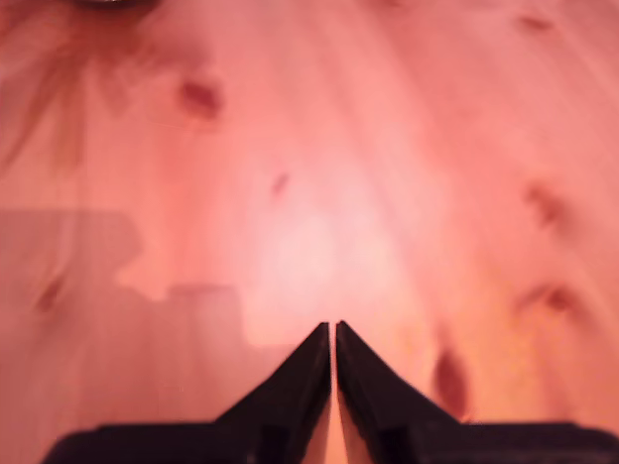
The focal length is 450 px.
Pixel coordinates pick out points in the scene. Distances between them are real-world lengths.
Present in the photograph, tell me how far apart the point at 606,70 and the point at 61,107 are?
1.429 ft

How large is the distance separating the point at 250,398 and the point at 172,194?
20.1 centimetres

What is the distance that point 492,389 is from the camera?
0.227 metres

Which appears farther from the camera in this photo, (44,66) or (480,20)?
(480,20)

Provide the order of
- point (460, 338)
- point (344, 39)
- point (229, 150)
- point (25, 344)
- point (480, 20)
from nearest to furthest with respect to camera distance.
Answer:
point (25, 344) < point (460, 338) < point (229, 150) < point (344, 39) < point (480, 20)

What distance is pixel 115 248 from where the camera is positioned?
24.3 centimetres

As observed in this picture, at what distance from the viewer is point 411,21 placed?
39.3 centimetres

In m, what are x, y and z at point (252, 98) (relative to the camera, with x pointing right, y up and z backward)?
(-0.040, 0.094, -0.317)

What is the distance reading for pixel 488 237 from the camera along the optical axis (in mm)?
279

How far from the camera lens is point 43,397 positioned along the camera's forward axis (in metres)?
0.199

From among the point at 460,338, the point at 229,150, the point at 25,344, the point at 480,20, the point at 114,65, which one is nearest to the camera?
the point at 25,344

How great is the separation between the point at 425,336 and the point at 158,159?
0.620ft

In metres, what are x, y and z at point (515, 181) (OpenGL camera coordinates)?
(0.141, 0.034, -0.307)

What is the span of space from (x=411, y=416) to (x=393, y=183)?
22.8cm

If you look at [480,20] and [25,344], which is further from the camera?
[480,20]

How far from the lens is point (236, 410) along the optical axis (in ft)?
0.265

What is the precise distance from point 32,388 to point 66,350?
20 mm

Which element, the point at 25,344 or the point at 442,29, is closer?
the point at 25,344

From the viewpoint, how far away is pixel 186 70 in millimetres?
323

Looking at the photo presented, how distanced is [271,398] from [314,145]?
23.5cm

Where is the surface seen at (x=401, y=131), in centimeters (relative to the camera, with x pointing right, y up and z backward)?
(6.5, 7.2, -31.9)

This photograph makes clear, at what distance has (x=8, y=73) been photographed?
300mm

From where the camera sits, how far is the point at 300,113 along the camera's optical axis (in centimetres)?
31.5
